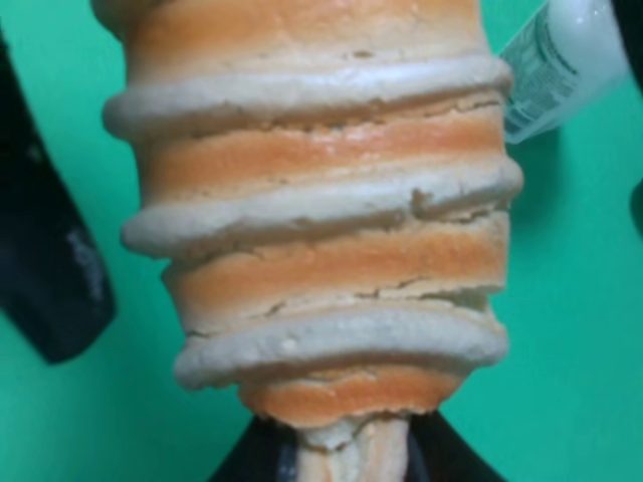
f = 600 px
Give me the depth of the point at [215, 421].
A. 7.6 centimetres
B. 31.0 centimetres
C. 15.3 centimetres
B. 31.0 centimetres
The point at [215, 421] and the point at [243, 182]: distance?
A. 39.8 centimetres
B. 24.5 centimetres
B. 24.5 centimetres
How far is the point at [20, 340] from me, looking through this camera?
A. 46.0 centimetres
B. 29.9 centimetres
B. 29.9 centimetres
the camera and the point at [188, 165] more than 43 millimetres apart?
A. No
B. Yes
B. Yes
